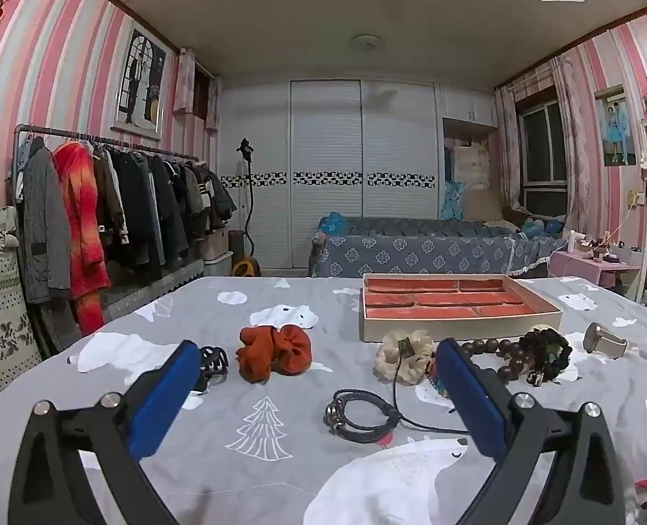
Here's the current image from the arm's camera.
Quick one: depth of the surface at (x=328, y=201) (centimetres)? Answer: Around 363.1 cm
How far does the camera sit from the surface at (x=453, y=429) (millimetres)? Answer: Around 201 mm
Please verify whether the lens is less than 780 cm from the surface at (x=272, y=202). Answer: Yes
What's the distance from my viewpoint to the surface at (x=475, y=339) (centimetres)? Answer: Around 36.0 cm
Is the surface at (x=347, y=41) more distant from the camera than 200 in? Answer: No
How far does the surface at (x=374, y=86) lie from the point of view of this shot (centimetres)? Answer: Around 323.9 cm
